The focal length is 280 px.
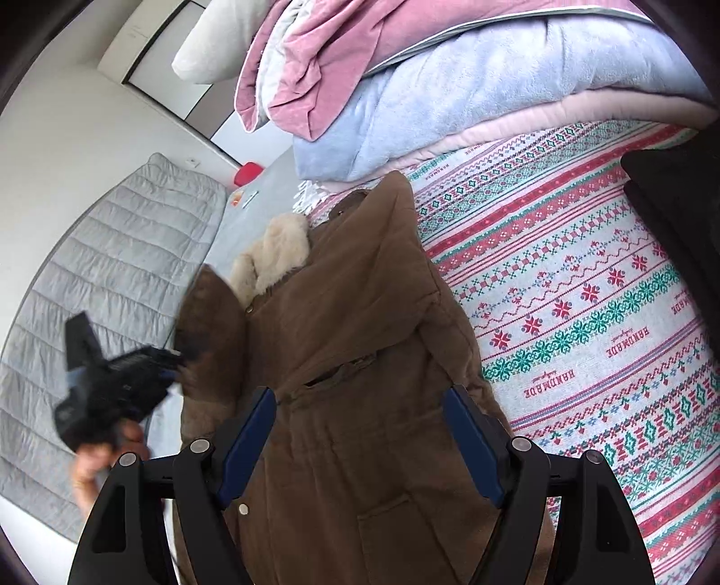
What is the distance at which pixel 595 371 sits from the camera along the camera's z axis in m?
0.14

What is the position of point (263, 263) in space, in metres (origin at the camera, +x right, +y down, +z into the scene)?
(-0.173, -0.093, 0.461)

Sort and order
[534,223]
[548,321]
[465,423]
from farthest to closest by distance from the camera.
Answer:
[534,223] → [548,321] → [465,423]

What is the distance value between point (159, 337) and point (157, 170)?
38.95 inches

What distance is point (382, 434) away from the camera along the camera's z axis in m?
0.20

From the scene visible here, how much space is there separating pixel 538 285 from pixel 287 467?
0.949 feet

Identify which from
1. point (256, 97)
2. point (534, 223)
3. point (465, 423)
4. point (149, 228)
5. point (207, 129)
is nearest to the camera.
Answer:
point (465, 423)

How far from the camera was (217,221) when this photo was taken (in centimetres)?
117.1

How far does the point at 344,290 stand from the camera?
0.30 m

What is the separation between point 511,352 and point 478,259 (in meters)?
0.10

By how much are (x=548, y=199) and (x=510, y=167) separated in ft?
0.26

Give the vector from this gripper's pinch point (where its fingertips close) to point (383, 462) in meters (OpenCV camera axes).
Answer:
(0.015, 0.075, 0.060)

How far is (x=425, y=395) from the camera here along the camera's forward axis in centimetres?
19.5

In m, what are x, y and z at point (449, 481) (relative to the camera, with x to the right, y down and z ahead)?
(0.057, 0.107, 0.150)

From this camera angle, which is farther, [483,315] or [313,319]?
[313,319]

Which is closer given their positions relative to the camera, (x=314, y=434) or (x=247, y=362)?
(x=314, y=434)

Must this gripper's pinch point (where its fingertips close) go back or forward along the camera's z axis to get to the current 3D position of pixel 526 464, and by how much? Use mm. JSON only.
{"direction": "back", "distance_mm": 67}

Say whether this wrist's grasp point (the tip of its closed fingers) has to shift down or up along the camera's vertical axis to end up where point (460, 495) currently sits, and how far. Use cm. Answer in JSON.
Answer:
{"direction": "down", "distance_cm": 7.9}

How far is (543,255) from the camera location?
20.3 cm

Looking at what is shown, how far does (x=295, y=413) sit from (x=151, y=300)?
83.6 centimetres

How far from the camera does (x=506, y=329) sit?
0.20m

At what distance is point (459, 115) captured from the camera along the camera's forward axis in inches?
10.47

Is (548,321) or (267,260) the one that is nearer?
(548,321)

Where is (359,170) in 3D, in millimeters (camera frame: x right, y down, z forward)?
(-3, -223, 385)

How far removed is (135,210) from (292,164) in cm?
74.6

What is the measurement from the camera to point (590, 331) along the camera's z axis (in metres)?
0.15

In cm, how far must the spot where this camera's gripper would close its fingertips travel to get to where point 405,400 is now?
8.7
